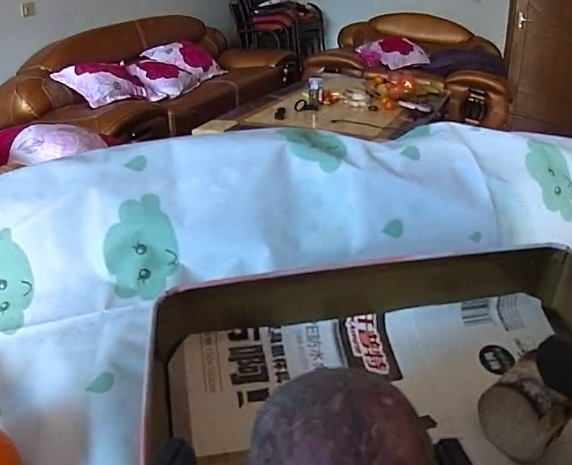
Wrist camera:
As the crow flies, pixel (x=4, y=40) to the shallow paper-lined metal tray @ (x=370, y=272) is 2793 millimetres.
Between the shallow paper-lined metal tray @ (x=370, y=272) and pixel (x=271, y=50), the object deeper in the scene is pixel (x=271, y=50).
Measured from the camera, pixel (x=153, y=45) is 2868 millimetres away.
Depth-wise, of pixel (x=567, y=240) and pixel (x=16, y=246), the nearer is pixel (x=16, y=246).
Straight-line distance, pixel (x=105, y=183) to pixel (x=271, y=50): 3622 millimetres.
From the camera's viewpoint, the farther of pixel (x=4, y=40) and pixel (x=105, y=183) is pixel (x=4, y=40).
